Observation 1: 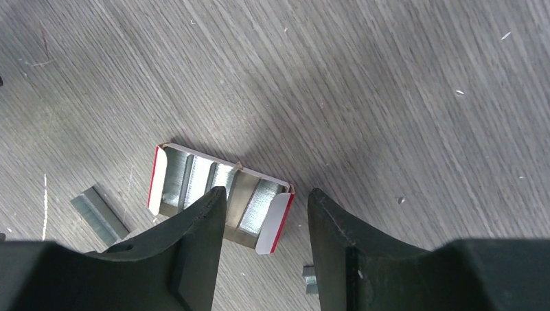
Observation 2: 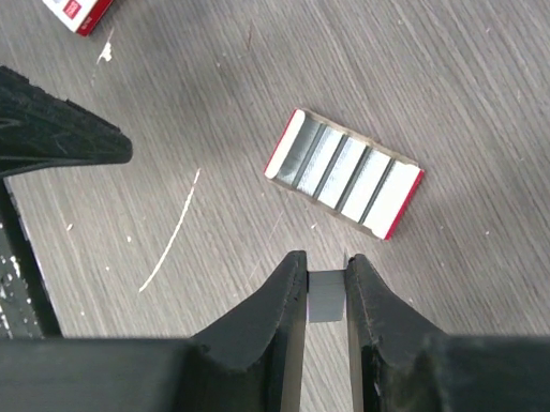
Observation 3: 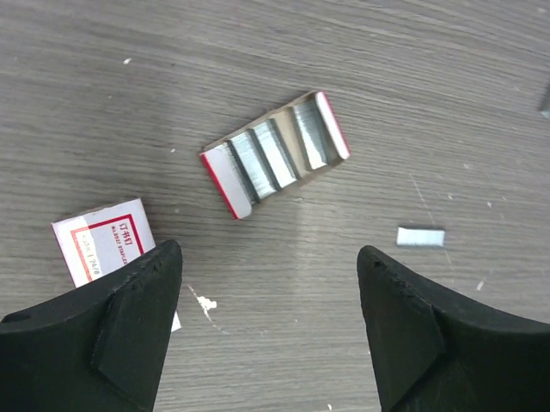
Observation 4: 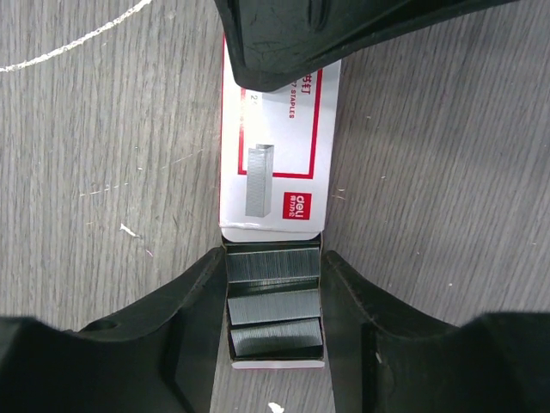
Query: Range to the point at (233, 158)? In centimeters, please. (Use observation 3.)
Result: The camera is 18.7 centimetres from the point at (233, 158).
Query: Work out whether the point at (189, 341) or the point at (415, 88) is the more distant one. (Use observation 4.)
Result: The point at (415, 88) is further away.
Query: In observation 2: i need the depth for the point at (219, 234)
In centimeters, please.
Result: It's about 26.1 centimetres away.
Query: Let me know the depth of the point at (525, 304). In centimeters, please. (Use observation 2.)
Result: 20.0 centimetres from the camera.
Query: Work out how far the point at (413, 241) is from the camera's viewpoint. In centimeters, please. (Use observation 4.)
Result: Roughly 15.1 centimetres.
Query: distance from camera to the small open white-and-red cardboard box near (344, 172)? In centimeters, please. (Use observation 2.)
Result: I'd say 23.0 centimetres.
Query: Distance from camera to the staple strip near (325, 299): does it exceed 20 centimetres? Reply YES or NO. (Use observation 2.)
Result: NO
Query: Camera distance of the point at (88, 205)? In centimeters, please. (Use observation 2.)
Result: About 29.4 centimetres from the camera.
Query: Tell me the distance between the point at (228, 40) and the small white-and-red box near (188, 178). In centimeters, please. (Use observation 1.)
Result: Close to 7.2 centimetres.
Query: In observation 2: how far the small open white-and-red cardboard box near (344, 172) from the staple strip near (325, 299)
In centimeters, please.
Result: 9.1 centimetres or so.
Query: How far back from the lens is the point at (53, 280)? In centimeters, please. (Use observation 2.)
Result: Maybe 30.3 centimetres.
